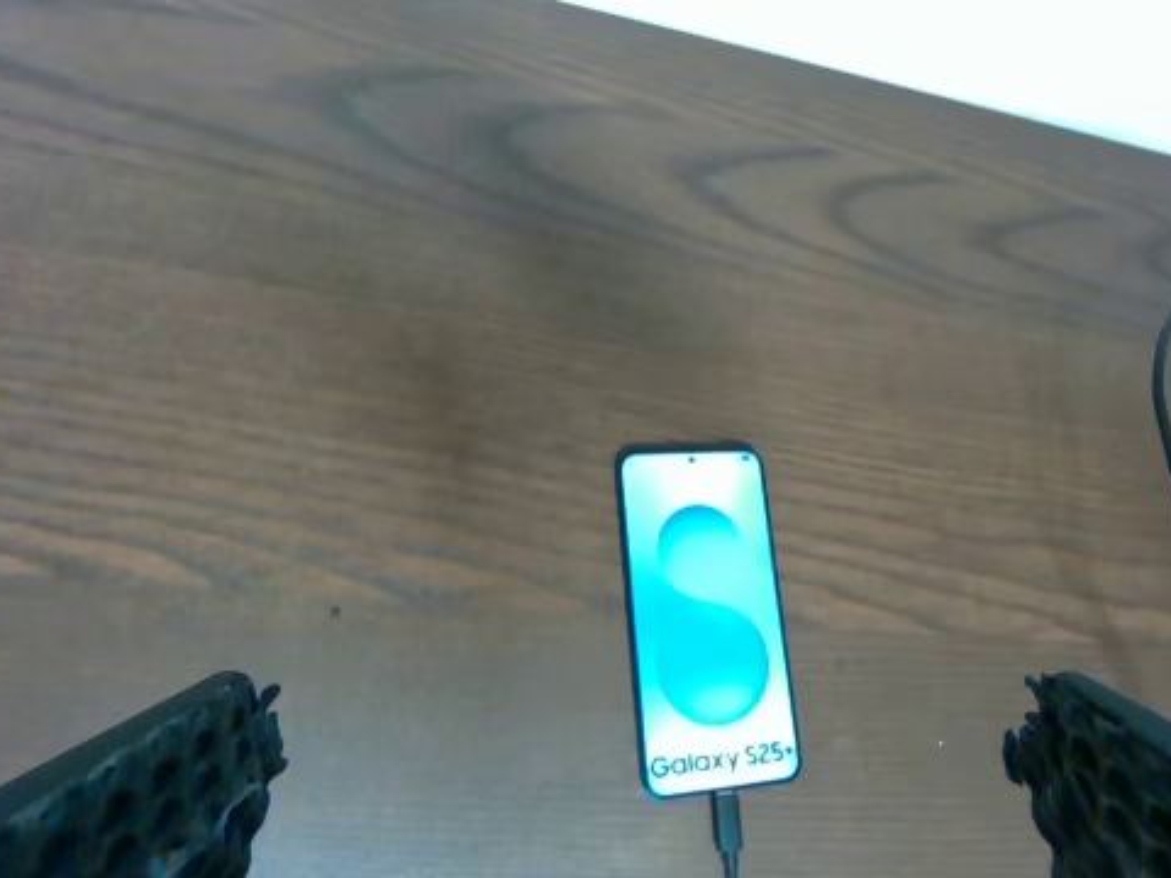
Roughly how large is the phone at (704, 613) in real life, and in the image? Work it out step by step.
Physical size: about 15.7 cm
Edge pixels: (686, 446), (724, 788)
Apparent size = sqrt((724 - 686)^2 + (788 - 446)^2) = 344 px
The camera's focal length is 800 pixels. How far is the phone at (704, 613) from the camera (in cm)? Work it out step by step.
Depth = focal length * physical size / apparent size = 800 * 15.7 / 344 = 36.5 cm
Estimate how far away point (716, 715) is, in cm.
35.8
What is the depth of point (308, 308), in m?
0.370
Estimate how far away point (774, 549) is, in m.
0.399
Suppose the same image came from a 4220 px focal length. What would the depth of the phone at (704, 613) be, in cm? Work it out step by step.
Depth = focal length * physical size / apparent size = 4220 * 15.7 / 344 = 192.6 cm
